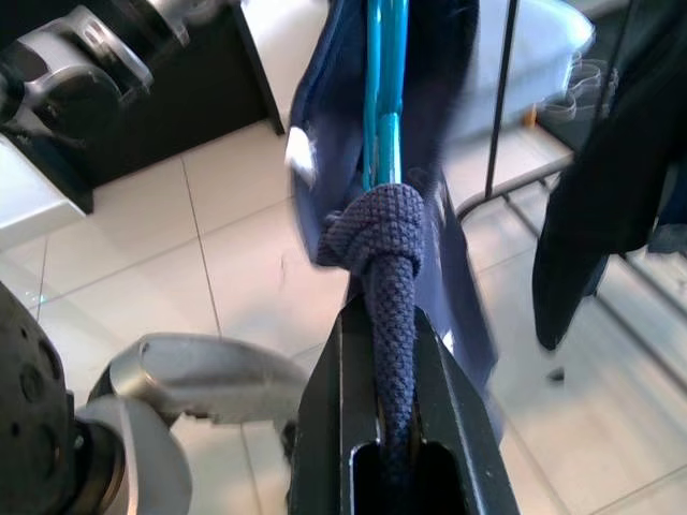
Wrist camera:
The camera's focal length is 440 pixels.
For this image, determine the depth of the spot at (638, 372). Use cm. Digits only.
88.2
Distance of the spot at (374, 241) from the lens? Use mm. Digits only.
80
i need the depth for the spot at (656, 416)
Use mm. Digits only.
836
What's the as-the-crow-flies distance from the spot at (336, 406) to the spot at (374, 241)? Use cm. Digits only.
3.0
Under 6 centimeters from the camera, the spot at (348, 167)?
no
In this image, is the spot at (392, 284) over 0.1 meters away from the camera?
no
